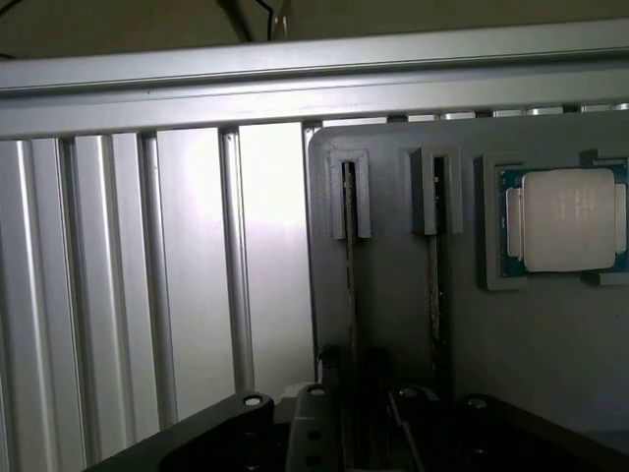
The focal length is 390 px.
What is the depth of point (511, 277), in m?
0.162
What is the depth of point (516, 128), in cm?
16.8
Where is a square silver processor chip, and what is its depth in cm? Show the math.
Location: (571, 221)
Endpoints: (566, 169), (568, 270)
Size in the image = √((568 − 566)² + (270 − 169)²) = 101 px
True size ≈ 4.2 cm
Distance from the camera = focal length × true size / size in the image = 390 × 4.2 / 101 = 16.2 cm
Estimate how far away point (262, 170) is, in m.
0.180
